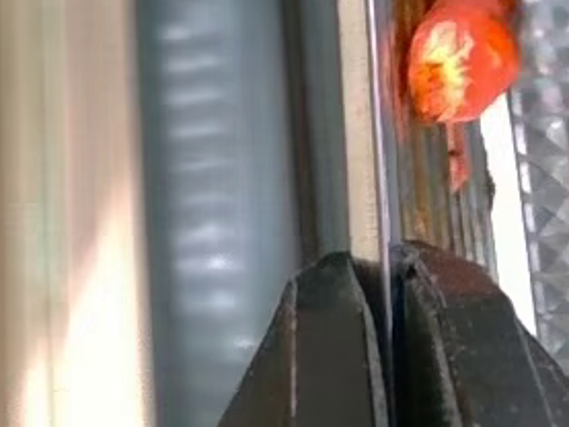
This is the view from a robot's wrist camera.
How far does the camera sit from the spot at pixel (393, 350), in centimetres?
Answer:
~8.3 centimeters
please estimate depth for the spot at pixel (567, 407)
In centimetres, please.
Answer:
~6.6 centimeters
What's the range from the camera to the spot at pixel (424, 343), in centimetres?
Answer:
~7.5 centimeters
If I'm looking through this camera, how far away is the spot at pixel (438, 323), in centimetres?
Answer:
~7.5 centimeters
Taking 4.5 centimeters as the threshold, is the spot at pixel (290, 399) beyond it from the camera? Yes or no?
Answer:
yes
Looking at this photo, what's the depth of the spot at pixel (469, 85), in centimetres?
Answer:
~11.1 centimeters
